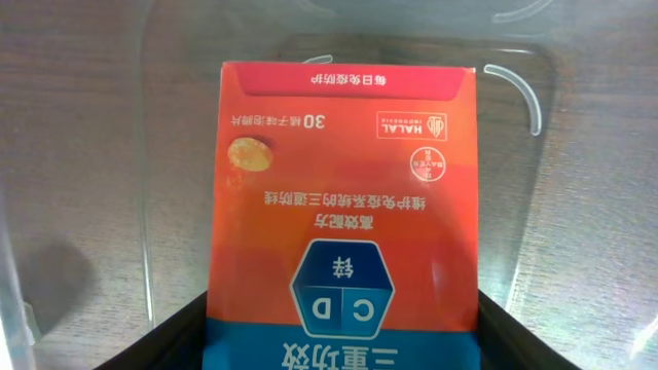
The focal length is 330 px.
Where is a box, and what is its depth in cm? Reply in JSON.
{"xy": [343, 287], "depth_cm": 7.4}
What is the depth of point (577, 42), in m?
0.117
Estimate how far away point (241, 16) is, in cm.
13.6
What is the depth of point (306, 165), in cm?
7.8
